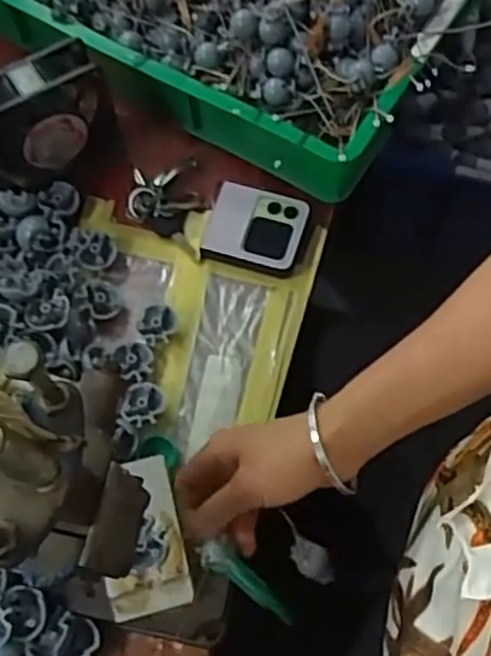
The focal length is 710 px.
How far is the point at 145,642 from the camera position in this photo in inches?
21.63

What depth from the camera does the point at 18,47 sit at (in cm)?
82.2

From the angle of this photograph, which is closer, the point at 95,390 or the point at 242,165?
the point at 95,390

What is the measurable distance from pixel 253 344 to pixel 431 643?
1.099 ft

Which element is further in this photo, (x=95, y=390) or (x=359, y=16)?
(x=359, y=16)

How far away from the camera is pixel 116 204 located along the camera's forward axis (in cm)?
72.2

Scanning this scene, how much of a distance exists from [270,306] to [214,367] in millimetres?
81

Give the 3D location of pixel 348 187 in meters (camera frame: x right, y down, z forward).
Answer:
(0.097, -0.133, 0.671)

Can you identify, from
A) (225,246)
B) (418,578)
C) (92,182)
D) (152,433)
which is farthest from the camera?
(92,182)

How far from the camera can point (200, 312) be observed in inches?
25.88

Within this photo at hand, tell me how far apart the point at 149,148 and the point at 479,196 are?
0.504 metres

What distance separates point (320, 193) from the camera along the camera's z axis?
2.241 ft

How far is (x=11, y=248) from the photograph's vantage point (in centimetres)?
68.6

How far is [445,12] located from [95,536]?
1.961 feet

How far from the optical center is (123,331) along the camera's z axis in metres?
0.660

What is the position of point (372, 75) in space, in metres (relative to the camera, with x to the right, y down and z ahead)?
(0.116, -0.230, 0.647)

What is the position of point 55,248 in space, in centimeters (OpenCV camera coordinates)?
(-17.8, -7.5, 67.8)

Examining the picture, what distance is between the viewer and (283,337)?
2.147 feet

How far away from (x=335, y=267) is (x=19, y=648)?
77.0 centimetres

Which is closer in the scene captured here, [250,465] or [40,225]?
[250,465]

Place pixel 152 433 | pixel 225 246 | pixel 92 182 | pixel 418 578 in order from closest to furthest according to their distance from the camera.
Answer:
1. pixel 418 578
2. pixel 152 433
3. pixel 225 246
4. pixel 92 182

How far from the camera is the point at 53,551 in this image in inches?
13.60

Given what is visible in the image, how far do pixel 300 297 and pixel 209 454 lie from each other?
24.7 cm
